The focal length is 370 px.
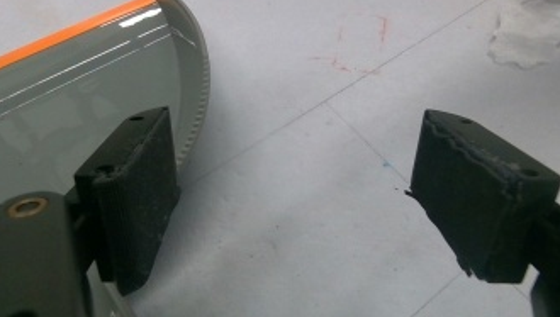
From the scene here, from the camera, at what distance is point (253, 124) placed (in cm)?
17.3

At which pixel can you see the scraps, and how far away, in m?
[537, 24], 0.200 m

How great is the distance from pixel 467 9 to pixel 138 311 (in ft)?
0.734

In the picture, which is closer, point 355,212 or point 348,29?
point 355,212

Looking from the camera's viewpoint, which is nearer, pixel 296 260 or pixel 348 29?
pixel 296 260

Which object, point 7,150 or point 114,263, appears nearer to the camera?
point 114,263

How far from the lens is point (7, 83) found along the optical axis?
183mm

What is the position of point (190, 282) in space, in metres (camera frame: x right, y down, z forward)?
(-0.034, 0.047, 0.138)

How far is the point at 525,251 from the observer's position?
0.260 feet

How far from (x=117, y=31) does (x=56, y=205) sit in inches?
6.10

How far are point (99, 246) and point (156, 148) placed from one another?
27 mm

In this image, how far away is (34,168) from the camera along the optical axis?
0.529 ft

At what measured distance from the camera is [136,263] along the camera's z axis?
7.9 cm

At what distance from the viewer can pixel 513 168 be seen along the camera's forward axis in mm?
77

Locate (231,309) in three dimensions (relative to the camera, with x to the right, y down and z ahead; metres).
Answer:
(-0.018, 0.055, 0.133)

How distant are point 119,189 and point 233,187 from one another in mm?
85

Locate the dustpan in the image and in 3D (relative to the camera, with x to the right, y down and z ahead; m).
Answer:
(14, 126), at (-0.127, -0.015, 0.173)

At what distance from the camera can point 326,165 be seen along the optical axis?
0.161 meters

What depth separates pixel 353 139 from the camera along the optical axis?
0.549ft
